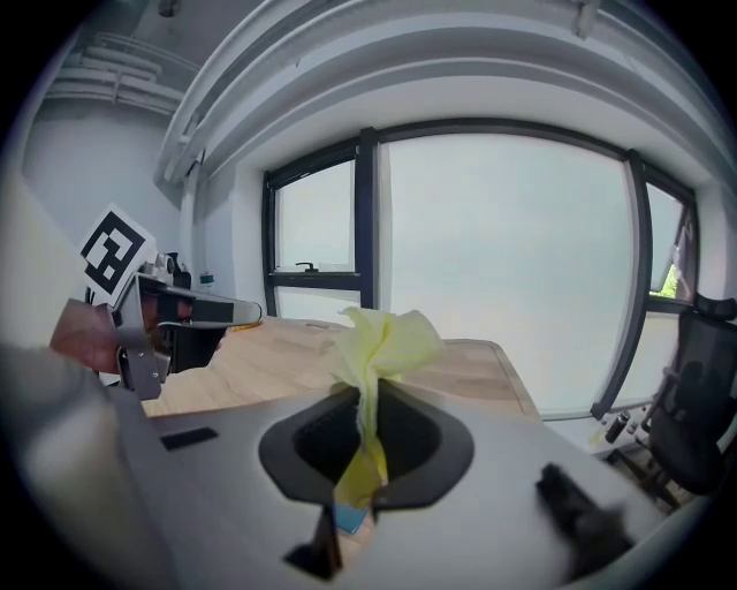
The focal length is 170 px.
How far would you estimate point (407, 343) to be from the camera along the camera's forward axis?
4.18 inches

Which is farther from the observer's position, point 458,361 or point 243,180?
point 243,180

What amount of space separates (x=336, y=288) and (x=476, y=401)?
3.074ft

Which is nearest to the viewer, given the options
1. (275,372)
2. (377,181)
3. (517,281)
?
(275,372)

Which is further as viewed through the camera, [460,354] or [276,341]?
[276,341]

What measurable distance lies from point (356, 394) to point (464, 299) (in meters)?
0.919

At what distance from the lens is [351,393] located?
0.278ft

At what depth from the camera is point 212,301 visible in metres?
0.126

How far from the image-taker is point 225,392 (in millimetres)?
284

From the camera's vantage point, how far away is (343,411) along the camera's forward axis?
0.074 m

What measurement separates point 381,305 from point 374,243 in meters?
0.374

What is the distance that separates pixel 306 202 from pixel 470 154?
3.546 feet

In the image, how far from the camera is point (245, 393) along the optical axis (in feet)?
0.970

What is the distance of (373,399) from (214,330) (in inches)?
7.67

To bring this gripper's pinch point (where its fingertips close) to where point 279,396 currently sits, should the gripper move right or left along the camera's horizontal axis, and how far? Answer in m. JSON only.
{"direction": "left", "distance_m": 0.182}

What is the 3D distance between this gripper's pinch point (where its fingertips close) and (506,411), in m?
0.326

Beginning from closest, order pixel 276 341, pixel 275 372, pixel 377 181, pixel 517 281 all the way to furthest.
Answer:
pixel 275 372, pixel 276 341, pixel 517 281, pixel 377 181

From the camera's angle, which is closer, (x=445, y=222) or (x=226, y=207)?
(x=445, y=222)

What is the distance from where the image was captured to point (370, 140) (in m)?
0.786

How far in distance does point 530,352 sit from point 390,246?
3.290 feet

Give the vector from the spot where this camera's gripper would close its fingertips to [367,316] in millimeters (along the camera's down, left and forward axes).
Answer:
(-40, -4, 6)

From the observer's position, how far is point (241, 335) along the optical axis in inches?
22.91

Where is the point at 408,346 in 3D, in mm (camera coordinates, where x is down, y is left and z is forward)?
(31, -23, 105)

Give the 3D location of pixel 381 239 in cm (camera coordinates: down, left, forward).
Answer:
(-33.1, -5.8, 97.9)

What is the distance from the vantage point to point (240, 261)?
1110 millimetres

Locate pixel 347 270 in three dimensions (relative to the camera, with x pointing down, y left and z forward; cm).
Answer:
(-16.6, 15.7, 109.6)

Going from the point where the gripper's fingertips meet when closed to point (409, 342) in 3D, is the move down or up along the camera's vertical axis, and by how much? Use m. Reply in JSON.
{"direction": "up", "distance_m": 0.023}
